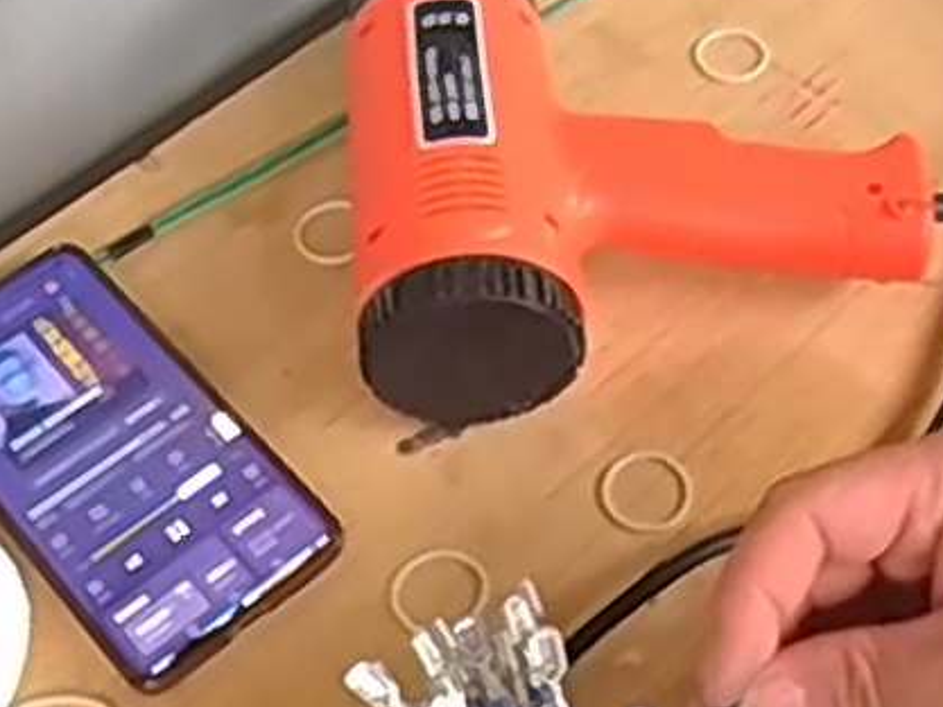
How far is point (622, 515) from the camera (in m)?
0.499
